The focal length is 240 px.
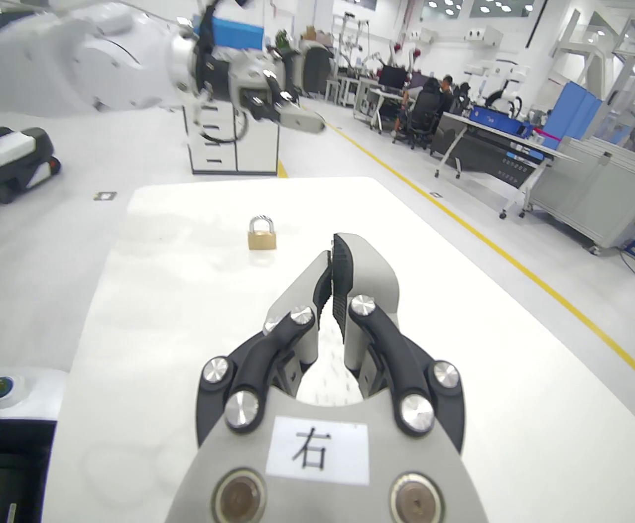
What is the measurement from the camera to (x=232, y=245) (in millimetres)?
399

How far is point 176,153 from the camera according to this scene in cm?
240.3

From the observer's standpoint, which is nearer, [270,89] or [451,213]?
[270,89]

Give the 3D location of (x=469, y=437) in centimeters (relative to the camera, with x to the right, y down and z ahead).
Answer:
(14.2, 18.4, 21.7)

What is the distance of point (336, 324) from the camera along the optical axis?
0.300m

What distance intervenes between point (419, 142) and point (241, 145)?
3711mm

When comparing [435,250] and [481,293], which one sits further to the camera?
[435,250]

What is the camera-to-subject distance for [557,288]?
1587 millimetres

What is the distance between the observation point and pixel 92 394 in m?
0.204

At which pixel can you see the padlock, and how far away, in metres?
(263, 234), 0.384 metres

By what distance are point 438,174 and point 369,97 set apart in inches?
109.97

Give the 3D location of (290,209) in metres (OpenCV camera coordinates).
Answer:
(-0.067, -0.087, 0.511)

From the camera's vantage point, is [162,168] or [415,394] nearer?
[415,394]

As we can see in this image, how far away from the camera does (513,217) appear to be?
7.950 feet

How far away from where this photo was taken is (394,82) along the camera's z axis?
4428 mm

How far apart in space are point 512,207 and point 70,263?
383.1cm

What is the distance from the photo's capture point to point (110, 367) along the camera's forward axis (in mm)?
227

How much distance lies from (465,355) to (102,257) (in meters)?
1.662
